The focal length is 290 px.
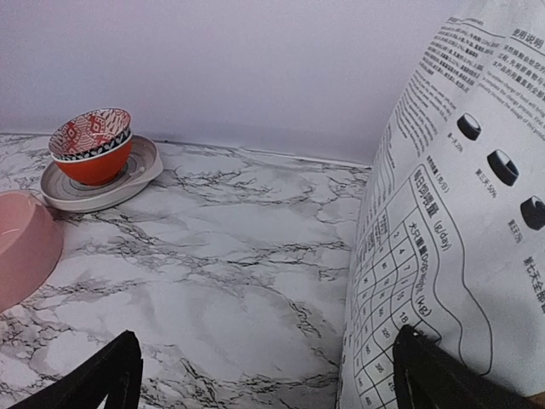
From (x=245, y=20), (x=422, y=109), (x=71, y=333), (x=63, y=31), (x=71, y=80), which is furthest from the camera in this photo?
(x=71, y=80)

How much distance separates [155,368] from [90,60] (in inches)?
20.64

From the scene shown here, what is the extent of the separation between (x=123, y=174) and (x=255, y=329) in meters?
0.280

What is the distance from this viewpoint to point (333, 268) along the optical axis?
0.918 feet

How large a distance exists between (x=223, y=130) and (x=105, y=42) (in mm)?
279

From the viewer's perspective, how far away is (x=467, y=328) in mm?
77

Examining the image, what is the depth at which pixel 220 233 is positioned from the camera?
0.312 m

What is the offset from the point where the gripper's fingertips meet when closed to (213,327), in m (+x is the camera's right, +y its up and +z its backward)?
(-0.043, -0.051, -0.129)

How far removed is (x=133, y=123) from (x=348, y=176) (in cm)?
40.0

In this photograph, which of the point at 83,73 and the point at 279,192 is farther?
the point at 83,73

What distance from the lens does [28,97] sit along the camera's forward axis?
50.2cm

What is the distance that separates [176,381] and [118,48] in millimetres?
504

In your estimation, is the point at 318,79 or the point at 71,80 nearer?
the point at 318,79

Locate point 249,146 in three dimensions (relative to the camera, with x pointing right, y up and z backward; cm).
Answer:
(-2.6, 9.5, -49.5)

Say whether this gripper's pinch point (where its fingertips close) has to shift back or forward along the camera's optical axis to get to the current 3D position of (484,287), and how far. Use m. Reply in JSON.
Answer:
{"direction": "back", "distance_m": 0.018}

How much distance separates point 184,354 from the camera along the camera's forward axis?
201 millimetres

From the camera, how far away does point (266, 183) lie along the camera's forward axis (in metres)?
0.392

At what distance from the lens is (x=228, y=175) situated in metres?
0.402

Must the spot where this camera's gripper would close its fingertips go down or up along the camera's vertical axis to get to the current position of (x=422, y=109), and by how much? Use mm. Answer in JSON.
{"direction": "up", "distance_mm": 109}

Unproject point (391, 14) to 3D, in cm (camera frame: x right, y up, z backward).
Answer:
(17.9, 26.6, -33.1)

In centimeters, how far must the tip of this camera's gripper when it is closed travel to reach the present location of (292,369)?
12.9

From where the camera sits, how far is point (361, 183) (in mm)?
407

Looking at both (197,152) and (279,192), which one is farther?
(197,152)

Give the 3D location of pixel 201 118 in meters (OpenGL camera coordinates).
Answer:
(-0.109, 0.143, -0.480)

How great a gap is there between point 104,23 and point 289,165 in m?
0.412

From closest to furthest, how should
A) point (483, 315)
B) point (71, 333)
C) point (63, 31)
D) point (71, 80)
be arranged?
point (483, 315)
point (71, 333)
point (63, 31)
point (71, 80)

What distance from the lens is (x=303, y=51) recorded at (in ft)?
1.279
